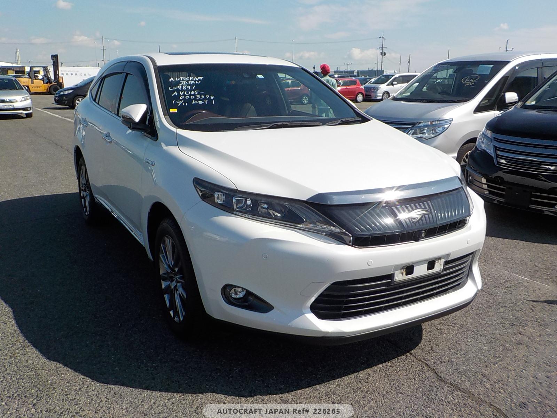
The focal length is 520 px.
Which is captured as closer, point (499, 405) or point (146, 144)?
point (499, 405)

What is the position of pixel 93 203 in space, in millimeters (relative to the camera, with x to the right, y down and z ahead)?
(-1851, -51, 5191)

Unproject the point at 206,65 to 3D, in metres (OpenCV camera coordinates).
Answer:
(-0.56, -1.11, 4.02)

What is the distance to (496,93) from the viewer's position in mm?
7336

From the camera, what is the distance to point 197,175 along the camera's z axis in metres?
2.81

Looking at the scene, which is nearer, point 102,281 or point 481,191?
point 102,281

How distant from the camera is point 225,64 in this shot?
4.09 metres

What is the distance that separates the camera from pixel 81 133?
5.23 metres

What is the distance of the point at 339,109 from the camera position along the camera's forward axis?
4.15 metres

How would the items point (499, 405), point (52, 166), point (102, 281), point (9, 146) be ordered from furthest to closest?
point (9, 146)
point (52, 166)
point (102, 281)
point (499, 405)

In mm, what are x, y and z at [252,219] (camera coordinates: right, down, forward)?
(-128, 54, 2559)

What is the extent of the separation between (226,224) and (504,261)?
2978 millimetres

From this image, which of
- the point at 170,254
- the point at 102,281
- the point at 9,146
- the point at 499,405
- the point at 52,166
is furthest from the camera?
the point at 9,146

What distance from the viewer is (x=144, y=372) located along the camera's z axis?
282 centimetres

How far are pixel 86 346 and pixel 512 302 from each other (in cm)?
287

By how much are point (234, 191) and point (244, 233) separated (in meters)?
0.25

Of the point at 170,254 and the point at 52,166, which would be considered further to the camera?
the point at 52,166

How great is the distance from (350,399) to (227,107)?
217 centimetres

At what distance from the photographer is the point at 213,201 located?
2.67 m

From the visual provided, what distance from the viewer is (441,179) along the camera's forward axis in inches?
113

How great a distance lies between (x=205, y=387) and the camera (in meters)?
2.69

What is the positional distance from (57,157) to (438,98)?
699cm

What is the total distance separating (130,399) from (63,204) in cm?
439
